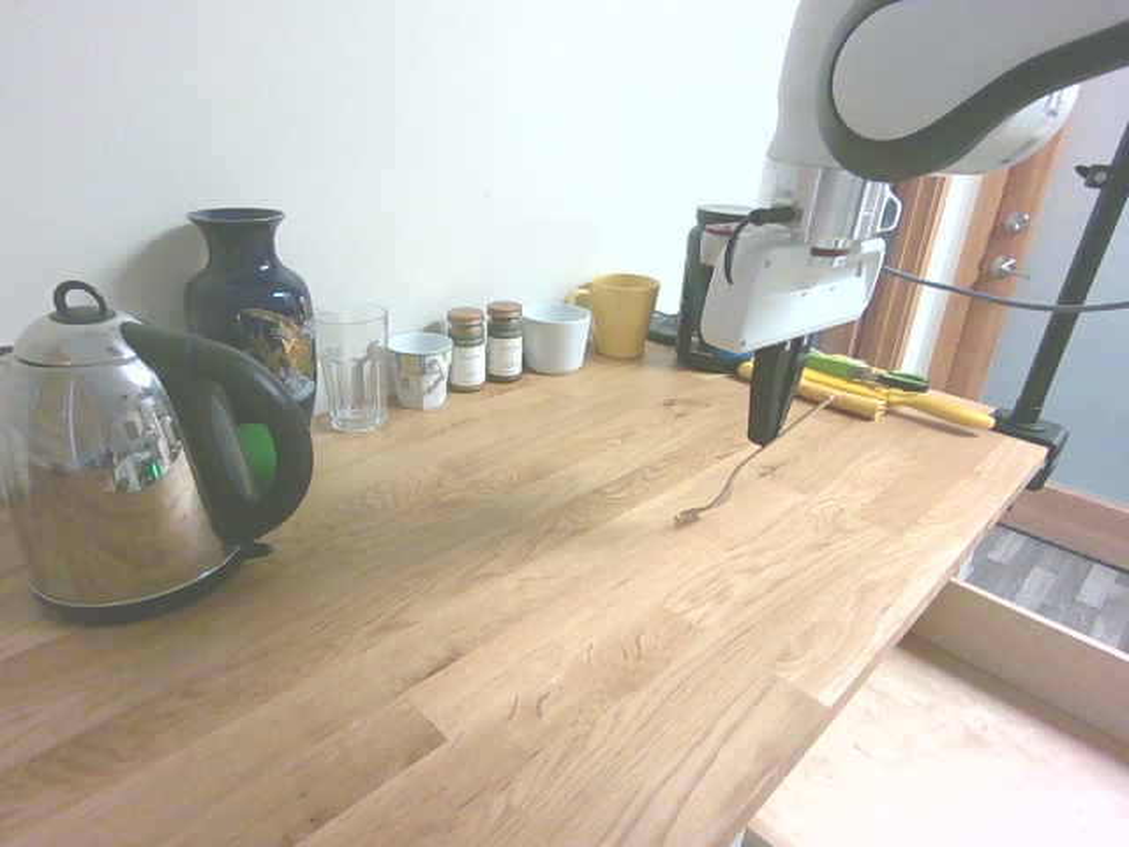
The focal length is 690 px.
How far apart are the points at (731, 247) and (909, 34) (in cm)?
15.6
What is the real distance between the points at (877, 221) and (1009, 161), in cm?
9.4
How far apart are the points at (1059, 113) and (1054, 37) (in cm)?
11.9
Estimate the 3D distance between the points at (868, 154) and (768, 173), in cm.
13.8
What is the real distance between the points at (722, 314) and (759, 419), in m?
0.137
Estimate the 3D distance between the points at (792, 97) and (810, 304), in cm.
14.7
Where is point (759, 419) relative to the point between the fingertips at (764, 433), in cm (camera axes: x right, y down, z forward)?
-0.8, -1.2, -1.2
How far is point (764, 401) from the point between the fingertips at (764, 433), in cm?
3.6
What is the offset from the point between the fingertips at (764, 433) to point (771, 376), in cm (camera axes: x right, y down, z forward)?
-0.6, -4.6, -3.9
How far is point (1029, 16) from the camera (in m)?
0.305
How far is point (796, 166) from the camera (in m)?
0.473
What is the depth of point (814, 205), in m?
0.475
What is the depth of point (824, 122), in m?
0.380
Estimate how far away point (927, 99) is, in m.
0.333
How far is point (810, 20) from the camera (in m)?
0.447
